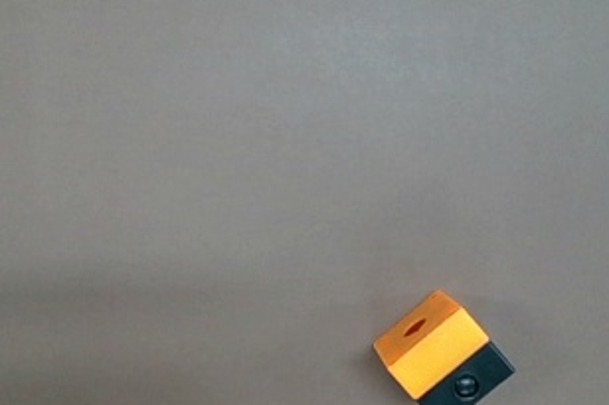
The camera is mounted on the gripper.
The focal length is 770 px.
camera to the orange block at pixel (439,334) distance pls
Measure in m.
approximately 0.562 meters
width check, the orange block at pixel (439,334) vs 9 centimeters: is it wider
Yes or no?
no
